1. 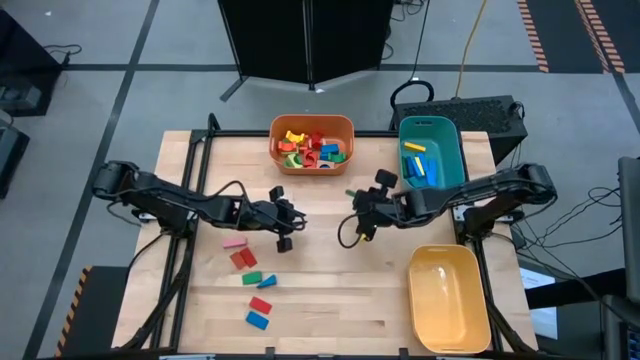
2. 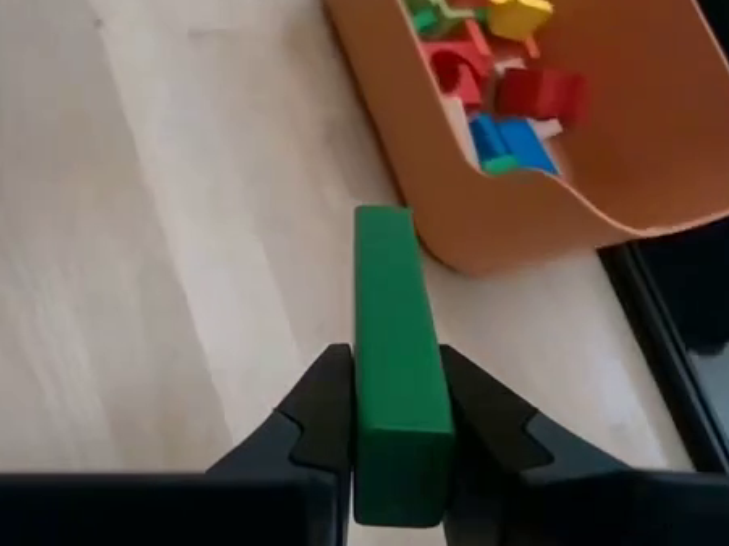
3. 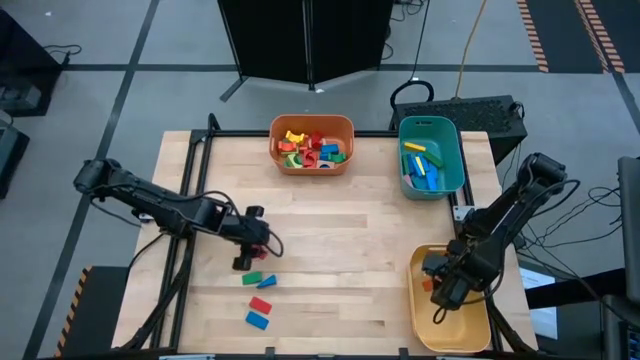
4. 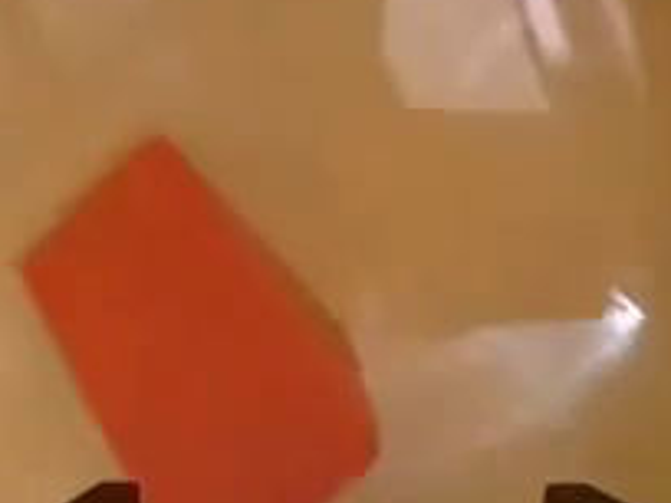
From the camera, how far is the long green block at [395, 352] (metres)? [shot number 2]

0.088 m

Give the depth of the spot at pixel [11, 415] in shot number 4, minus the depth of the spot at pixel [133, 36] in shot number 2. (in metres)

-0.124 m

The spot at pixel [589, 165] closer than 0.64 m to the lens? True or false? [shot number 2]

true

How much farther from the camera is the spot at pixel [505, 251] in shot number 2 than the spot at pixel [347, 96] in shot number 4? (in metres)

0.132 m

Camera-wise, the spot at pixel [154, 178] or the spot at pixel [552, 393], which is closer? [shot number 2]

the spot at pixel [154, 178]

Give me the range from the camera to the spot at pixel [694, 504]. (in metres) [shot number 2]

0.036 m

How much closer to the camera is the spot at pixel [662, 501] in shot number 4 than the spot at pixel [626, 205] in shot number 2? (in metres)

0.199 m

